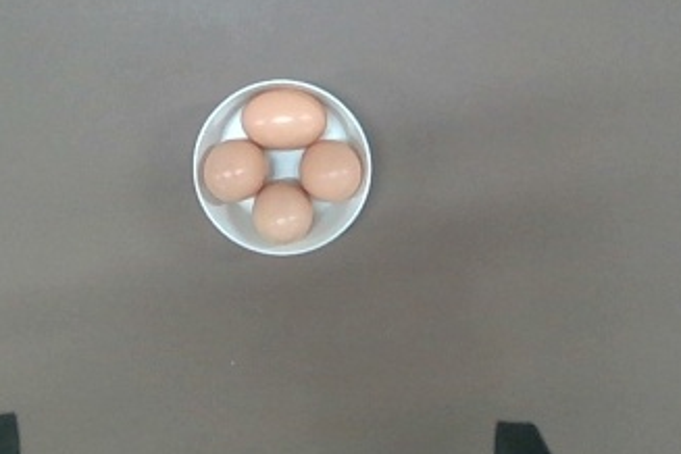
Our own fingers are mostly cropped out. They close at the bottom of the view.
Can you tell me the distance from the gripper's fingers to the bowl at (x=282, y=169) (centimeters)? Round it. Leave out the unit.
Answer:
41
